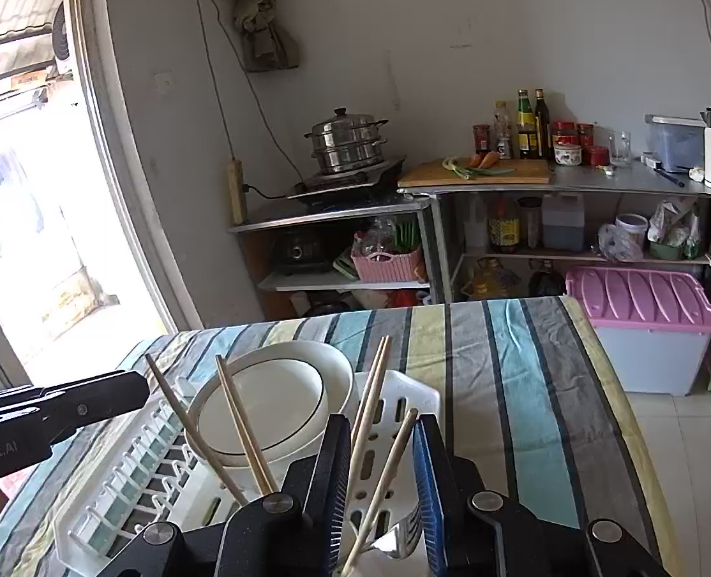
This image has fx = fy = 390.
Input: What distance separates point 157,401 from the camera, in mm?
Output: 465 millimeters
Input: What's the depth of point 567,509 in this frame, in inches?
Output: 8.9 inches
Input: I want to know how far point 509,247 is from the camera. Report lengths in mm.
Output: 1368 millimeters
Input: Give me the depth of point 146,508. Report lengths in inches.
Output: 11.9 inches
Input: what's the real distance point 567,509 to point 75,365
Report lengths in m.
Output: 3.113 meters
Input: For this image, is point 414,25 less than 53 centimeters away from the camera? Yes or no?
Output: No
